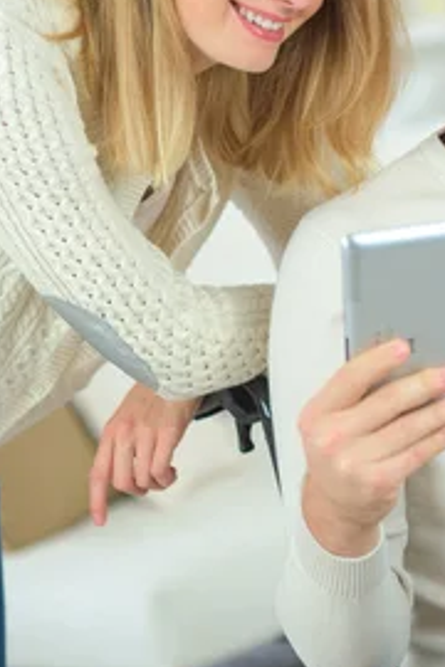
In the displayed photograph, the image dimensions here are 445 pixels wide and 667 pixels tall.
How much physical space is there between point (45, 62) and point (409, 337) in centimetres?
50

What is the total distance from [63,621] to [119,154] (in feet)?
5.30

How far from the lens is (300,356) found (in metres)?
1.70

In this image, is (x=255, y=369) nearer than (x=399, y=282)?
No

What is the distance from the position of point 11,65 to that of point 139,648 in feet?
5.66

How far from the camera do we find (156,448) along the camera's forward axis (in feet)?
6.28

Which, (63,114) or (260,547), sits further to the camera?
(260,547)

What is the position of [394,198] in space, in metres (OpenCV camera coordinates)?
(0.15, -0.11, 1.83)

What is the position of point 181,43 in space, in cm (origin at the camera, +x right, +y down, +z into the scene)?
(-3, -24, 183)

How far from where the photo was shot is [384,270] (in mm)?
1335

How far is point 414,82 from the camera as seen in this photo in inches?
230

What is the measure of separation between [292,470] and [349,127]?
1.41 ft

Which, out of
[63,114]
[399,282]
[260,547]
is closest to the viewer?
[399,282]

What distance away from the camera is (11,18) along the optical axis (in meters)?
1.73

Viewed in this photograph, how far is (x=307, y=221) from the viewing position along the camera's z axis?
5.95 feet

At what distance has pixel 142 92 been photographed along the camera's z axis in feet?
5.86

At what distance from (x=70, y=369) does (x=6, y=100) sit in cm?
43

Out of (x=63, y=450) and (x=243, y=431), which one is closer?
(x=243, y=431)

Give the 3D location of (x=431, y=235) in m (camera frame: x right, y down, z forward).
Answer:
(0.13, -0.06, 1.33)

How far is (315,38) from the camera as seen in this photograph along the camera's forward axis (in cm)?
197

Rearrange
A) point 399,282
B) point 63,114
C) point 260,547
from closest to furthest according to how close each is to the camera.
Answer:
point 399,282
point 63,114
point 260,547

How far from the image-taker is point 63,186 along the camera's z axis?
170 centimetres

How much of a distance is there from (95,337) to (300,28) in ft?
1.26
